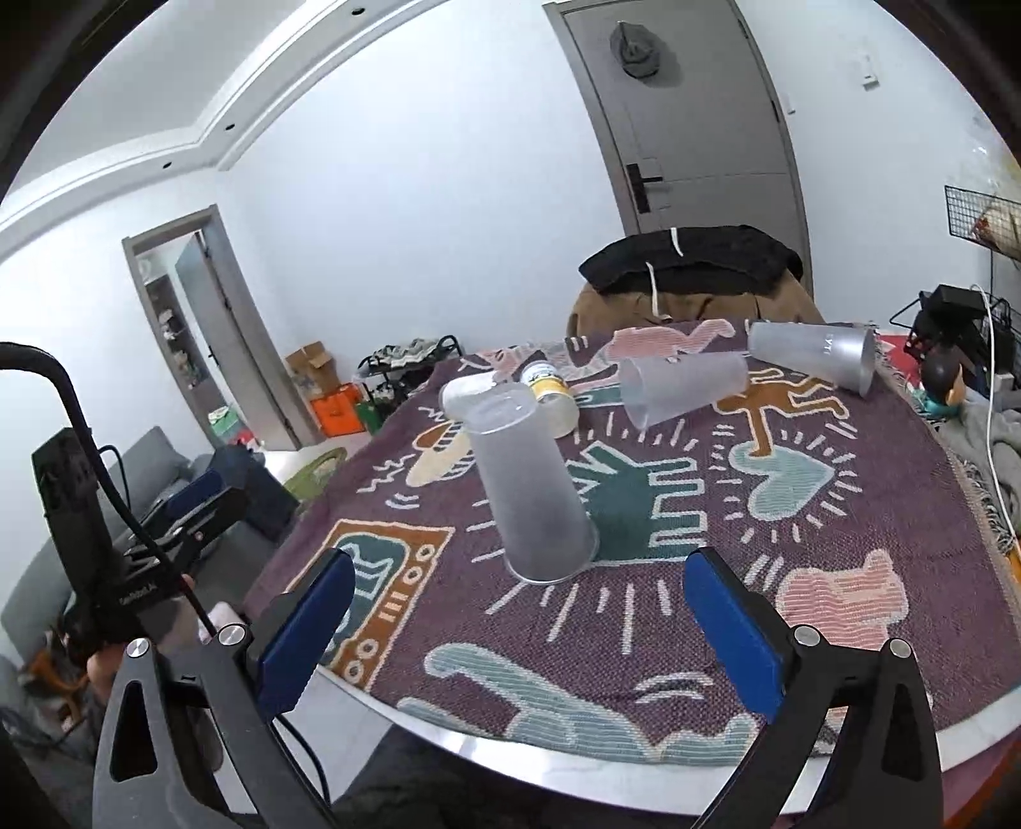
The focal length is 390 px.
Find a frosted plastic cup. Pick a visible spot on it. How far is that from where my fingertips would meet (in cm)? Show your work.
Where the fingertips would meet: at (519, 546), depth: about 12.9 cm
Frosted plastic cup: at (551, 539), depth: about 29.4 cm
Ahead = object depth - fingertip depth = 29.4 - 12.9 = 16.5 cm
Right of the fingertips: about 2.5 cm
Down from the fingertips: about 4.1 cm
Distance = sqrt(ahead^2 + right^2 + down^2) = sqrt(16.5^2 + 2.5^2 + 4.1^2) = 17.2 cm
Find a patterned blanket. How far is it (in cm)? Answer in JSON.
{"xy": [831, 499], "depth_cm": 26.2}
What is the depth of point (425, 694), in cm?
24.6
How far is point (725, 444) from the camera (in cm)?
37.7
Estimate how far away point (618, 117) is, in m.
1.25
